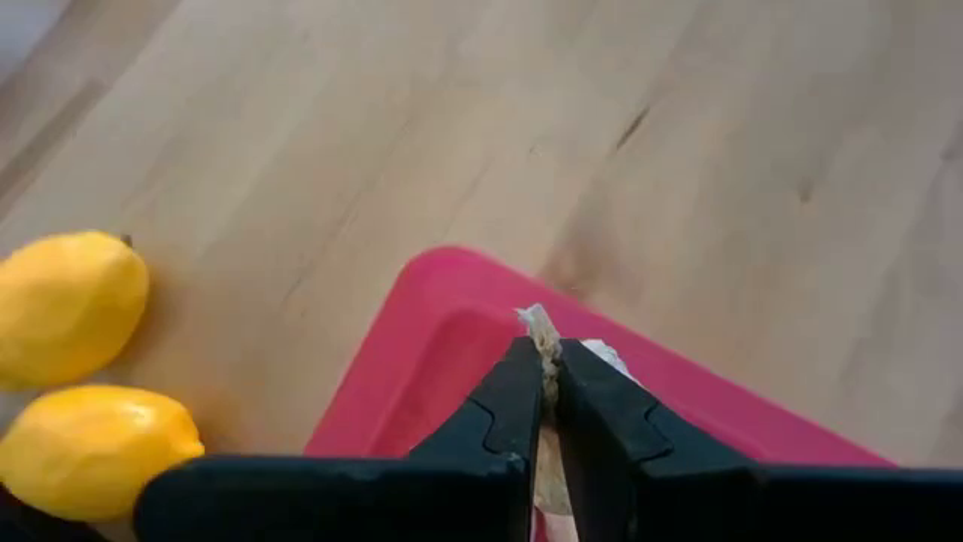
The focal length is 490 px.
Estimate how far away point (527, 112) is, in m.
0.24
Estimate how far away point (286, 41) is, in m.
0.25
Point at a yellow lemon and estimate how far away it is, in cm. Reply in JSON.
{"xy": [75, 280], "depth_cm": 19.1}
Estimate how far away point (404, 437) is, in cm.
21.8
